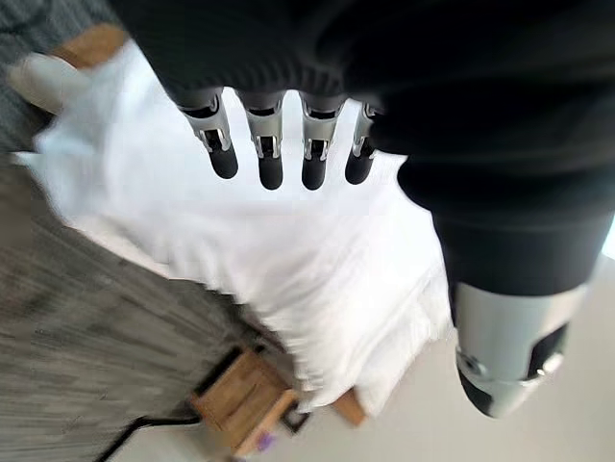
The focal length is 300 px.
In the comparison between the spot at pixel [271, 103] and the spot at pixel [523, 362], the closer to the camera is the spot at pixel [523, 362].
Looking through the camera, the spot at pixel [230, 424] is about 1.282 m away.
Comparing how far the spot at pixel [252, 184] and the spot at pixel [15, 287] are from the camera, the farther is the spot at pixel [15, 287].
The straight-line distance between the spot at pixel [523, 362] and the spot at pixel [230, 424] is 1.466 m.
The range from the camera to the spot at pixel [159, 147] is 0.312 m.
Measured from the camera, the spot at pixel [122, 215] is 0.306 m away.
